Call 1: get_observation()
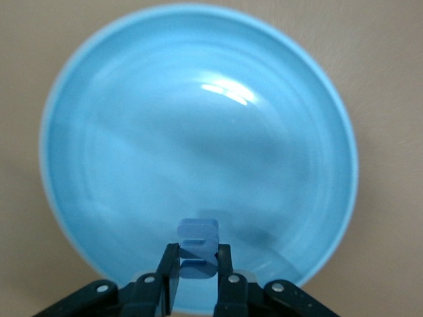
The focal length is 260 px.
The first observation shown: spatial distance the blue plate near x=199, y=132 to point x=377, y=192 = 127 millimeters.
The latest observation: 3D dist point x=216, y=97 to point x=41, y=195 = 162 millimeters.
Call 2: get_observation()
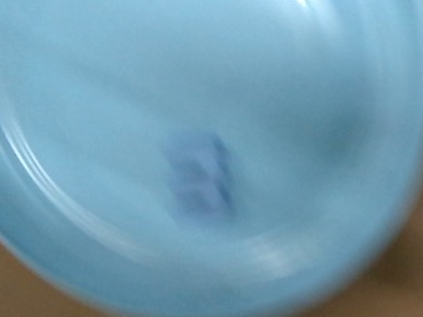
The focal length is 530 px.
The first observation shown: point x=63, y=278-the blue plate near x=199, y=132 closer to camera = The blue plate near x=199, y=132.
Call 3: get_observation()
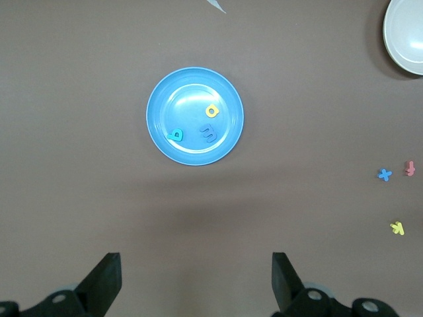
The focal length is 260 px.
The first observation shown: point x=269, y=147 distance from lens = 168 millimeters.
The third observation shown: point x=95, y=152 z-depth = 550 millimeters.
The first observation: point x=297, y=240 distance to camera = 174 millimeters.
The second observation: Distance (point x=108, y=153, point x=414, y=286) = 145 millimeters.
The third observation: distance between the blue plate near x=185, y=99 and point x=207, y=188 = 196 millimeters.
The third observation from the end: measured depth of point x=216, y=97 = 164 millimeters.
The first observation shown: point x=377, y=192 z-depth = 172 millimeters.
